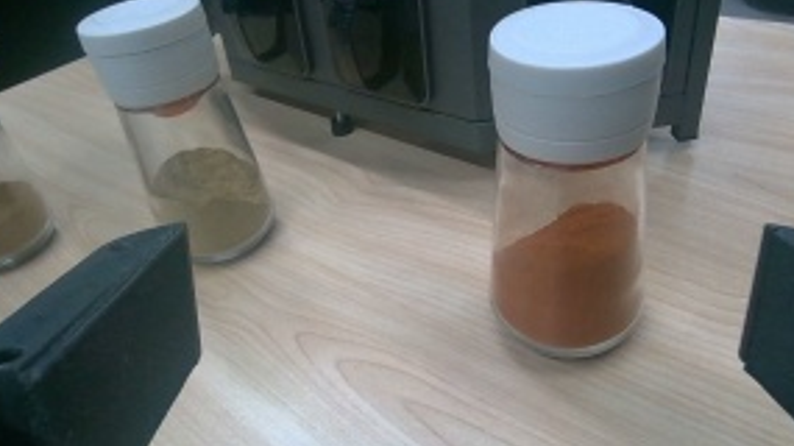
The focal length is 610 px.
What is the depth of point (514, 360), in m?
0.271
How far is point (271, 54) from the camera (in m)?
0.453
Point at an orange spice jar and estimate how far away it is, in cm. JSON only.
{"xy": [578, 51], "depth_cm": 19.6}
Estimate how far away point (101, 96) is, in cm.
58.6
